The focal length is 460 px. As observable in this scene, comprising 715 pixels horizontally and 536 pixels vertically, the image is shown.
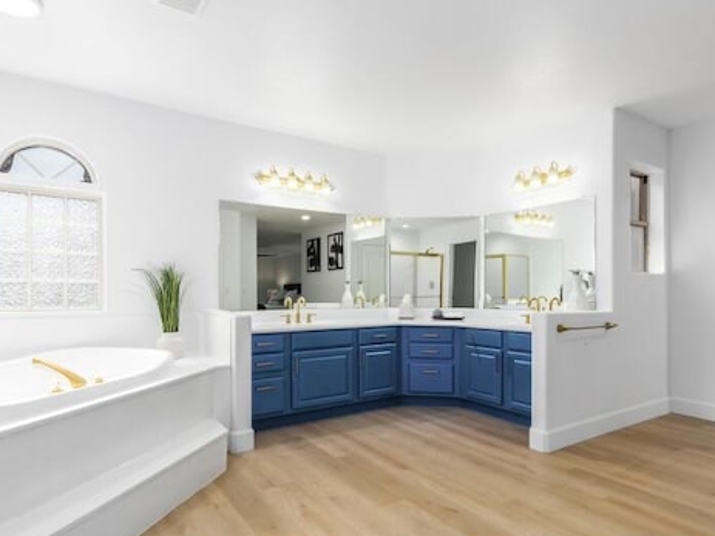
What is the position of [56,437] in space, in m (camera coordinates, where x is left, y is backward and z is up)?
(1.20, -1.89, -0.68)

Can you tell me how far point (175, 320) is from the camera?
138 inches

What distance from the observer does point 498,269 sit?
4.31 metres

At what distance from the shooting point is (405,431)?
138 inches

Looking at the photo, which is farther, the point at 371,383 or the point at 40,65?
the point at 371,383

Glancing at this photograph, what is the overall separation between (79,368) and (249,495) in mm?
1524

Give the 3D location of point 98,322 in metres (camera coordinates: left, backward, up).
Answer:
(1.85, -3.40, -0.39)

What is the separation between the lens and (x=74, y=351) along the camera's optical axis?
3141 millimetres

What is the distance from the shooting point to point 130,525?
2.01 metres

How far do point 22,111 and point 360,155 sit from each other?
270cm

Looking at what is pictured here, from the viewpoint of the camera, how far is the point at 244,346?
125 inches

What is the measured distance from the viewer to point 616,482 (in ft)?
8.12

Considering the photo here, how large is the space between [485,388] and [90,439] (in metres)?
2.84

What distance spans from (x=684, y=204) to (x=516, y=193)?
1397 millimetres

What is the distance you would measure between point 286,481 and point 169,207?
89.3 inches

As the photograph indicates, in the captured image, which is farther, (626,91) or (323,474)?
(626,91)

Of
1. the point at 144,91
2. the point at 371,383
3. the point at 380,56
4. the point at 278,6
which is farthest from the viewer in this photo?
the point at 371,383

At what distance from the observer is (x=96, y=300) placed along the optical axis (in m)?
3.50

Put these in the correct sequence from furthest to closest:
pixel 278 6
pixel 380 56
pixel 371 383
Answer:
pixel 371 383 > pixel 380 56 > pixel 278 6

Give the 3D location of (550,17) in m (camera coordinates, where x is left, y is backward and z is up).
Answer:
(-0.99, -2.39, 1.27)

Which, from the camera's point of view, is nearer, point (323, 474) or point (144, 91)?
point (323, 474)

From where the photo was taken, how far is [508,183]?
426cm

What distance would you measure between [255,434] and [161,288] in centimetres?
131
